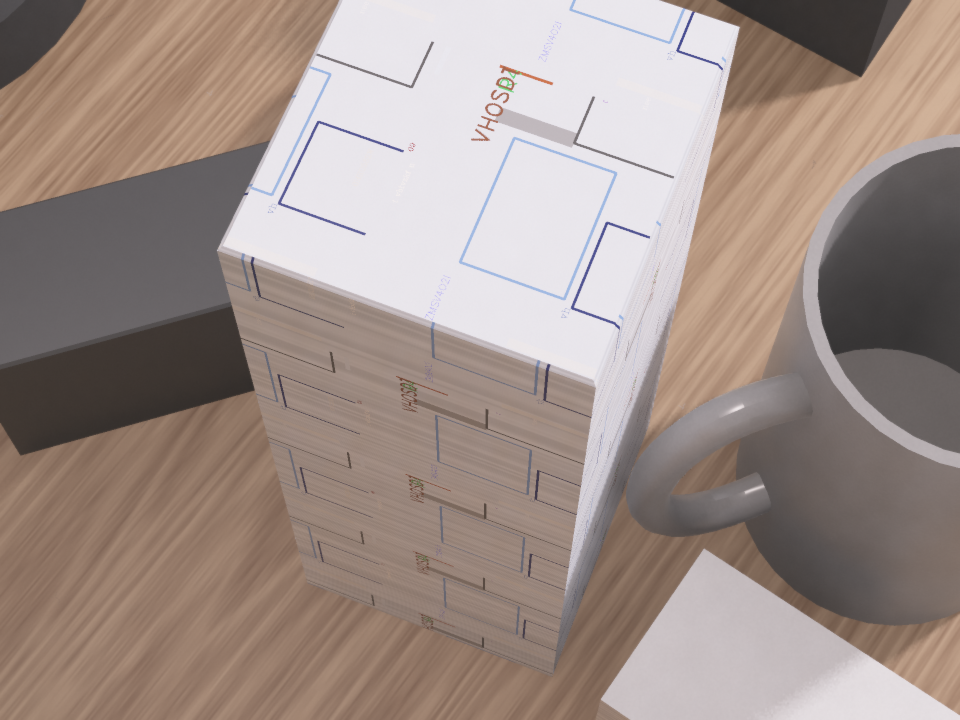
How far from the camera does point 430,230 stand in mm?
326

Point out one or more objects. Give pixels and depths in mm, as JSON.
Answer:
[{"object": "mug", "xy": [836, 455], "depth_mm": 423}]

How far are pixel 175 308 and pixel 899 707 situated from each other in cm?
18.8

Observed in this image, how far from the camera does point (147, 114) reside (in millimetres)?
554

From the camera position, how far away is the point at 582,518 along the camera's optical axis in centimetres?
39.5

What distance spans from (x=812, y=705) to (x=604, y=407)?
128 mm

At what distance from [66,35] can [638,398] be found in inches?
8.71

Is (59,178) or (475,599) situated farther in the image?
(59,178)

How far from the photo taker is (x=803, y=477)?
448 millimetres

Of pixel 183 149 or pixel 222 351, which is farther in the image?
pixel 183 149

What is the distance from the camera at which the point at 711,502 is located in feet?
1.57

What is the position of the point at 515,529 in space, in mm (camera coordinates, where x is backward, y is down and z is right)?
(-398, 33, 7)

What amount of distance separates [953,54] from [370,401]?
0.27 m

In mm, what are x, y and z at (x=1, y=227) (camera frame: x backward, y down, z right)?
(-479, -32, -114)

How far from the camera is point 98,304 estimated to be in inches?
18.56

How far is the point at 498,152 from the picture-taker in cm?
33.1

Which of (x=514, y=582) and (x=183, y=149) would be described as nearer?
(x=514, y=582)

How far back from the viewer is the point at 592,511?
1.371 feet
